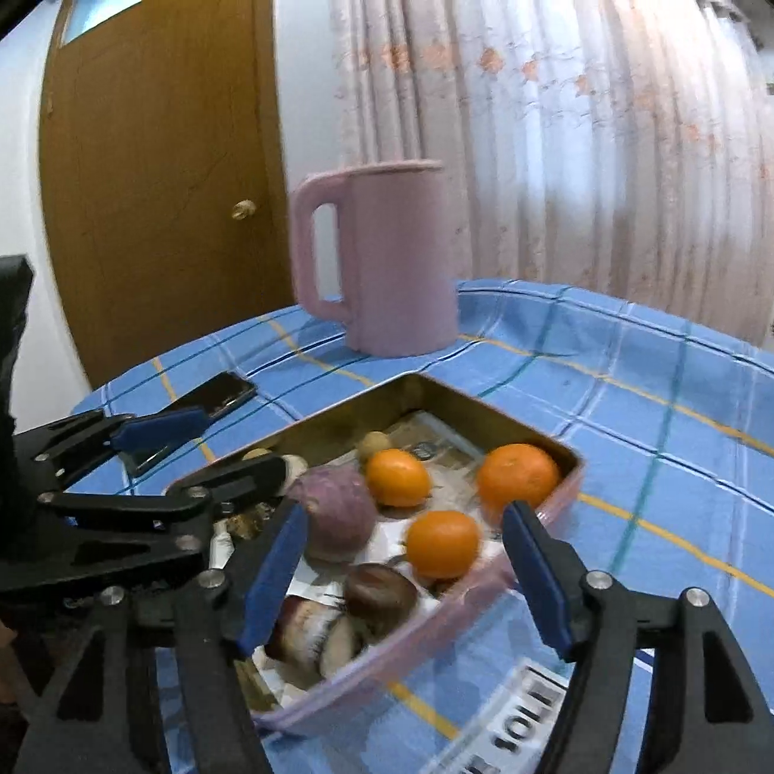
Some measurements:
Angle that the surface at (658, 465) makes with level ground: 0 degrees
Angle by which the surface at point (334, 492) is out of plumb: 68 degrees
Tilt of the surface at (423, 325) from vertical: 5 degrees
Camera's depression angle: 30 degrees
